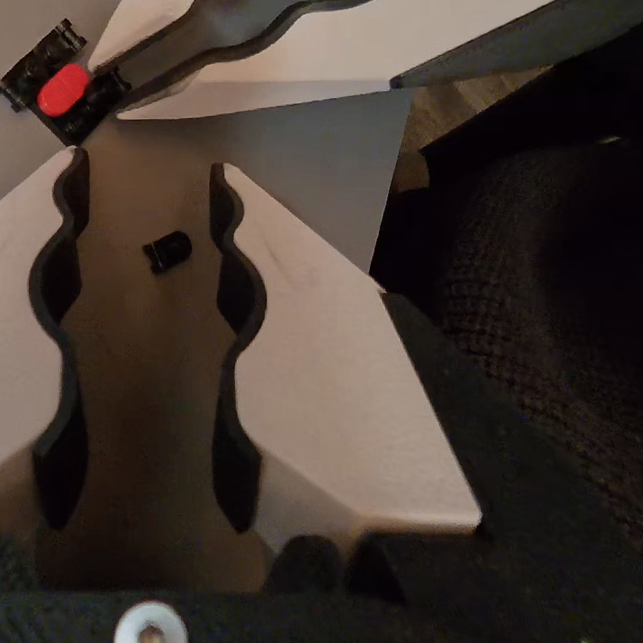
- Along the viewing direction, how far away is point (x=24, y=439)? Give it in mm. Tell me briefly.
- Looks like 67mm.
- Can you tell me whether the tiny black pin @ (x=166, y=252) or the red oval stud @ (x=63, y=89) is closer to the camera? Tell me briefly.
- The red oval stud, I think.
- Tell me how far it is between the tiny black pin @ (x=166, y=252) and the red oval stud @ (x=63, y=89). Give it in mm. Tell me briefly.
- Somewhere around 48mm.
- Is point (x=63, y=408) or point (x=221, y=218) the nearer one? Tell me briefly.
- Point (x=63, y=408), by the look of it.
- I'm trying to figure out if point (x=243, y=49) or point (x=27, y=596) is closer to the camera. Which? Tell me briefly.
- Going with point (x=27, y=596).
